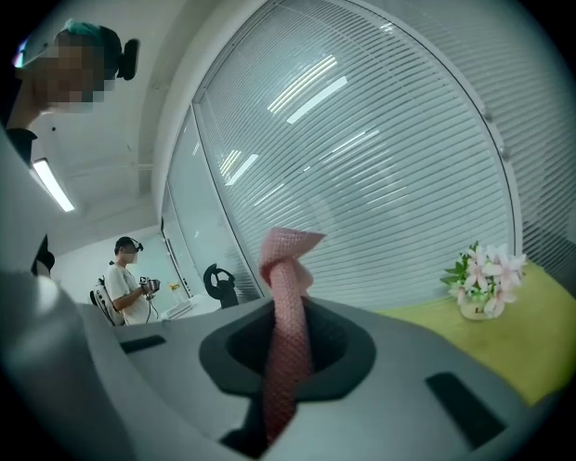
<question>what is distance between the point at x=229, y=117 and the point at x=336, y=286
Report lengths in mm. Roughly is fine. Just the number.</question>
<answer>922</answer>
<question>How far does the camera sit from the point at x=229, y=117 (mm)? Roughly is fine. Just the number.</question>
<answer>568</answer>
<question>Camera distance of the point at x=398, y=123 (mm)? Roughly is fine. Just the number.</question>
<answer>249</answer>
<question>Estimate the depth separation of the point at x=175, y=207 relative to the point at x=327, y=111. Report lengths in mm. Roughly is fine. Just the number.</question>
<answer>1007</answer>
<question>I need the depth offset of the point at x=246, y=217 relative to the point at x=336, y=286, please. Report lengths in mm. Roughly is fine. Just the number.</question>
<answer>176</answer>
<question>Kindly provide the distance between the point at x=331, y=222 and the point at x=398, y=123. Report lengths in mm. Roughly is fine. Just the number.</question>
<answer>347</answer>
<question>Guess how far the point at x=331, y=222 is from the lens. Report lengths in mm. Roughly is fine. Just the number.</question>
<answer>436</answer>
